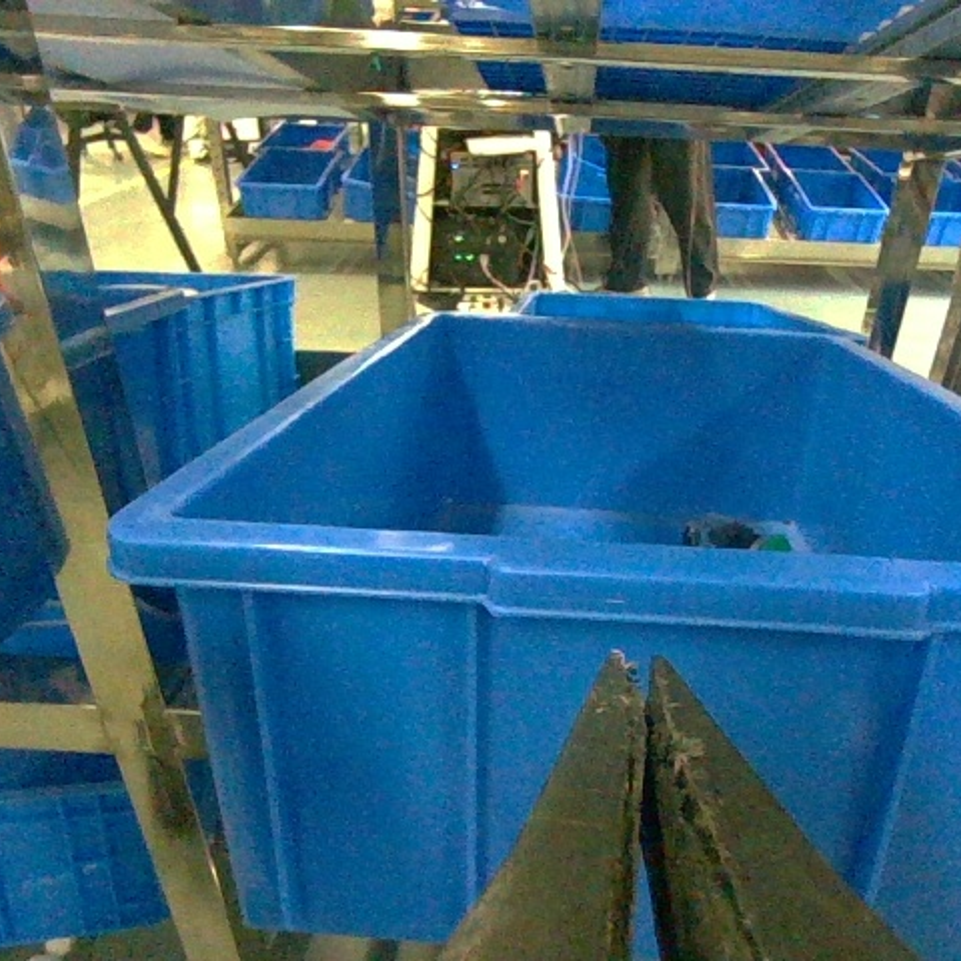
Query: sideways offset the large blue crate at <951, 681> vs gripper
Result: 10.5 centimetres right
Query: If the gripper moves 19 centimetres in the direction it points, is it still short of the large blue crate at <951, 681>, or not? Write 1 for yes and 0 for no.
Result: 0
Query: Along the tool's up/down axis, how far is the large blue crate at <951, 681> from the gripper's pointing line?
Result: 9.4 centimetres down
